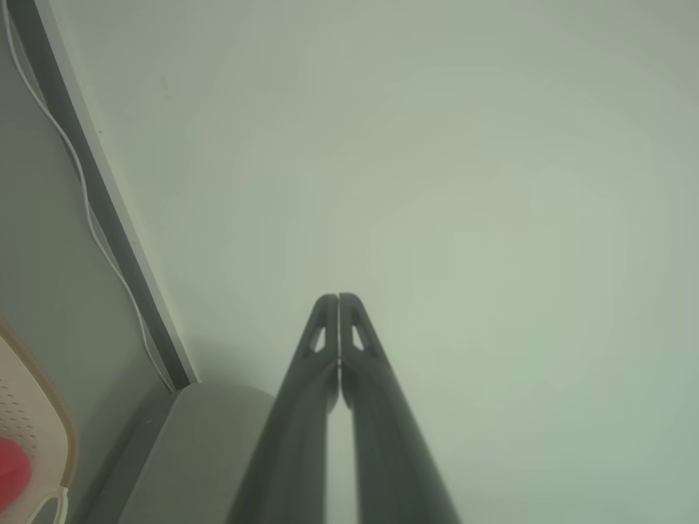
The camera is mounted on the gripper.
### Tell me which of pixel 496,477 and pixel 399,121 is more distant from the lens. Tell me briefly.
When pixel 496,477 and pixel 399,121 are compared by camera distance, the farther is pixel 496,477.

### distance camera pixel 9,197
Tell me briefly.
The distance between the lens and pixel 9,197 is 50.8 cm.

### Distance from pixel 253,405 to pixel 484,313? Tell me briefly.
The direct distance between pixel 484,313 and pixel 253,405 works out to 53.5 cm.

